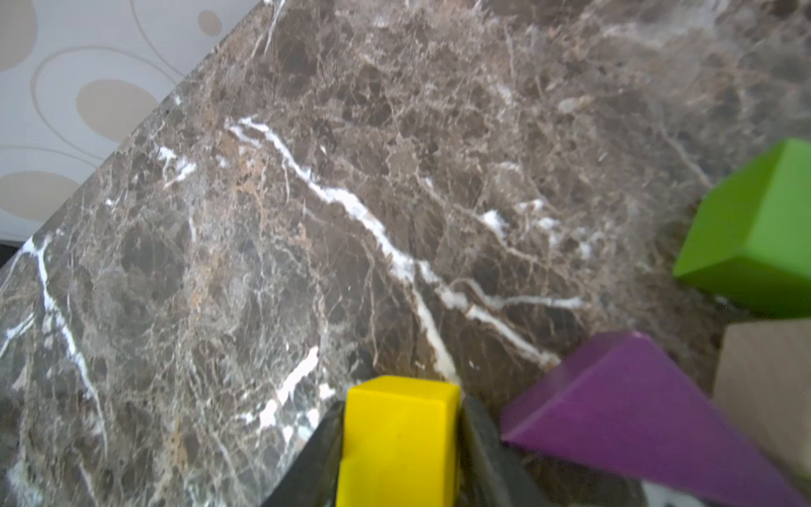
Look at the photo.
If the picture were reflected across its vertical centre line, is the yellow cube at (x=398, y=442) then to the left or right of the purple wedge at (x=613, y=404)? right
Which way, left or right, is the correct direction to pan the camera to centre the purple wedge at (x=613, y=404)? right
